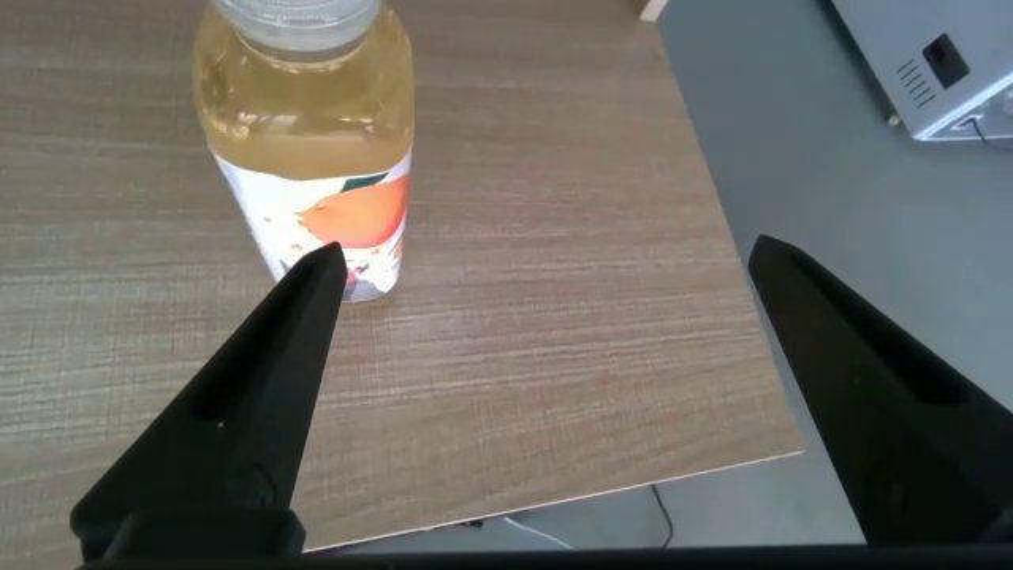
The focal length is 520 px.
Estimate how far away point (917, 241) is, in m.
1.52
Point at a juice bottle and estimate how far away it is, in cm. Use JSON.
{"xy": [309, 143], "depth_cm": 14.5}
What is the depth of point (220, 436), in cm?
7.1
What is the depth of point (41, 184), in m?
0.25
